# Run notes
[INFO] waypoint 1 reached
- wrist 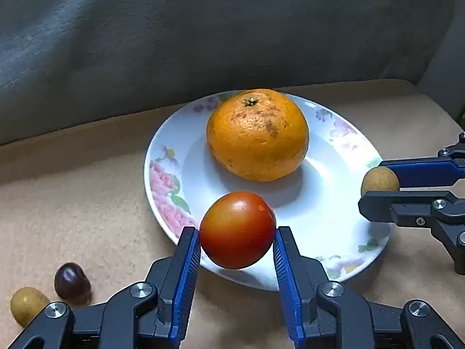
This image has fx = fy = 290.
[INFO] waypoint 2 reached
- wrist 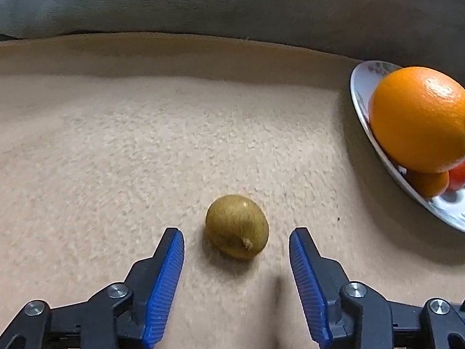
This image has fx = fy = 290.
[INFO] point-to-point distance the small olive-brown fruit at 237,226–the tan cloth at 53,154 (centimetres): 10
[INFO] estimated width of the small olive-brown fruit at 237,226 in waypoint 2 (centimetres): 3
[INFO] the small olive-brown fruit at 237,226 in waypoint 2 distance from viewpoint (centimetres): 12
